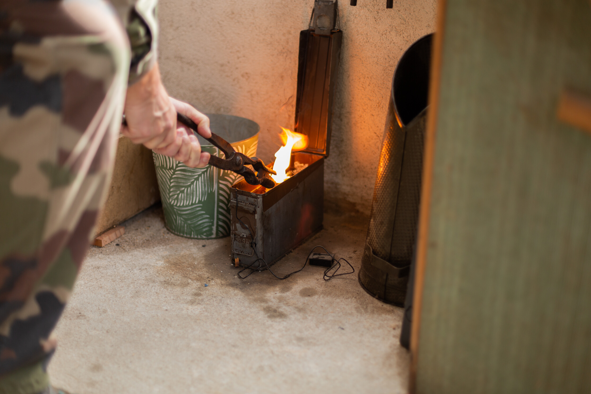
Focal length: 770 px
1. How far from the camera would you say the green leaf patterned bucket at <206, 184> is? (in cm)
Somewhere near 142.2 cm.
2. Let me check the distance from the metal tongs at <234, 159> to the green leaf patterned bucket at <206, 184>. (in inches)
Somewhere around 7.6 in.
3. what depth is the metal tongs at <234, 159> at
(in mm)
1244 mm or so.
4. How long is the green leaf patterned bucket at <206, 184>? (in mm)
Roughly 249 mm.
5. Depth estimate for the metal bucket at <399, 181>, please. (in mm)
The metal bucket at <399, 181> sits about 1191 mm away.
